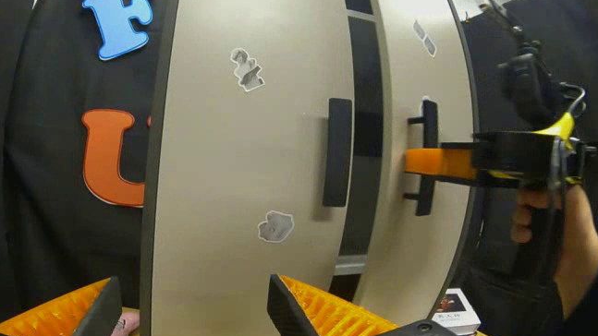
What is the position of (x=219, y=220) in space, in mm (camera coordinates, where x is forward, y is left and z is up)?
(355, 97, -75)

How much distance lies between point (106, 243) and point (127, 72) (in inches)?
22.66

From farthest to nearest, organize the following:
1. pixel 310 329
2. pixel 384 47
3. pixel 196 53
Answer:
1. pixel 384 47
2. pixel 196 53
3. pixel 310 329

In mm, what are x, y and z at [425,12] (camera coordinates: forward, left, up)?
(446, -265, 309)

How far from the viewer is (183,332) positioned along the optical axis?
351 mm

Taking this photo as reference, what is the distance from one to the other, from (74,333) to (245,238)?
303 millimetres

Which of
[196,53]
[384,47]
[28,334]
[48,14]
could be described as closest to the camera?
[28,334]

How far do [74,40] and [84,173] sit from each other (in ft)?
1.565

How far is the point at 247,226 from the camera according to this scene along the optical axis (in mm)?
366

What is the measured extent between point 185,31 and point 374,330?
40.0 centimetres

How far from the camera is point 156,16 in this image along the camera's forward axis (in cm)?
71.7

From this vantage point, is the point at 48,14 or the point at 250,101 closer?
the point at 250,101

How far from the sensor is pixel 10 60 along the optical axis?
0.465m

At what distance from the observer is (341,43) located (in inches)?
15.47

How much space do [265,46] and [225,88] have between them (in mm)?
86

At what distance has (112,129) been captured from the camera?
675 millimetres

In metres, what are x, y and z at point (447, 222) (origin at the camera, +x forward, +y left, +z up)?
(0.464, -0.267, -0.105)

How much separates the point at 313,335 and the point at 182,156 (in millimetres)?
299

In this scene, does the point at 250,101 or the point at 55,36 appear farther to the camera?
the point at 55,36

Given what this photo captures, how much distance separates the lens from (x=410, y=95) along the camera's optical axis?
1.401 ft

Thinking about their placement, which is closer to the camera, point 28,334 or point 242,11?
point 28,334

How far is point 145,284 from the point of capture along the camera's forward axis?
32.9 cm

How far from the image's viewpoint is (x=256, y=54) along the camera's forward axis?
358 millimetres
